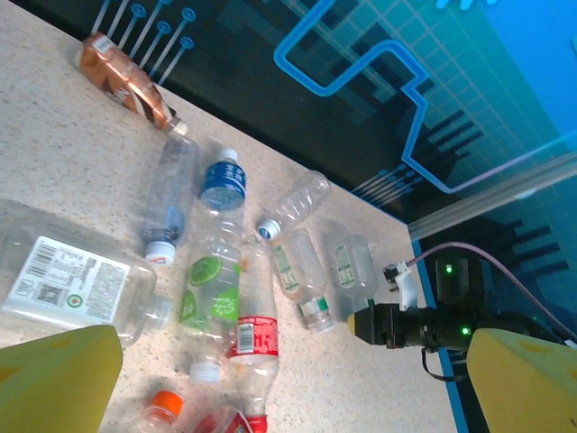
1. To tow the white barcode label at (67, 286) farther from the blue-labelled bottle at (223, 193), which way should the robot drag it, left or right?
left
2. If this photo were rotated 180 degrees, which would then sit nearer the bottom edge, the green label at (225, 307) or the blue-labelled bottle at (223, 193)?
the blue-labelled bottle
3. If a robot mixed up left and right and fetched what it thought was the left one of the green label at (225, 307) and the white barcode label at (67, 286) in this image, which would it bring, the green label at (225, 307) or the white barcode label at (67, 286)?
the green label
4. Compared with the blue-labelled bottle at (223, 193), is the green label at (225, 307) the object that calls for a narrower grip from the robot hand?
yes
